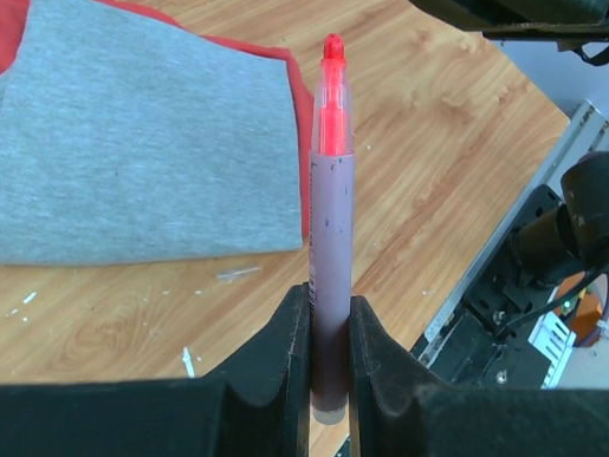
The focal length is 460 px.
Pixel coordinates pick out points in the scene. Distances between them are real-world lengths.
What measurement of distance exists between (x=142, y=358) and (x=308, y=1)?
0.393 meters

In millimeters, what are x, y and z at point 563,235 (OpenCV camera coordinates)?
(222, 6, 381)

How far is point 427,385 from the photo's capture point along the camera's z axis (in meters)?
0.077

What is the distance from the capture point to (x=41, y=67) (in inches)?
12.34

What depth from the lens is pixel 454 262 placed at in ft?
1.365

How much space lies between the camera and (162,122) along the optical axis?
0.326m

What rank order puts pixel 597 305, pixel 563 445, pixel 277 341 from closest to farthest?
1. pixel 563 445
2. pixel 277 341
3. pixel 597 305

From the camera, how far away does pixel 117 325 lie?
0.299m

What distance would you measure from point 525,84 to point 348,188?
571 millimetres

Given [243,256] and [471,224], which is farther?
[471,224]

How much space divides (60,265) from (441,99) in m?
0.404

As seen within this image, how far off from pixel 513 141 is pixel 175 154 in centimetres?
38.9

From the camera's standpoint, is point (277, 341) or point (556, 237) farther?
point (556, 237)

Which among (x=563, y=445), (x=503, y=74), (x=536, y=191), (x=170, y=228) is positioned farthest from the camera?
(x=503, y=74)

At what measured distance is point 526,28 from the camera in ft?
0.450

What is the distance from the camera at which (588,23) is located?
0.112 meters

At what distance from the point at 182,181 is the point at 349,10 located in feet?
1.032

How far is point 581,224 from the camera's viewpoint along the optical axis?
34.3 cm

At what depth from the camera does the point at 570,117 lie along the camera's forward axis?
599mm

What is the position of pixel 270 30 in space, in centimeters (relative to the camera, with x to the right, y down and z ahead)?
(-3.3, -19.3, 45.7)

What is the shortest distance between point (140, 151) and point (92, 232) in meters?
0.061

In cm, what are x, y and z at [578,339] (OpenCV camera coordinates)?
(27.0, 10.9, 43.3)

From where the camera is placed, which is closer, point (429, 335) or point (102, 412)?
point (102, 412)
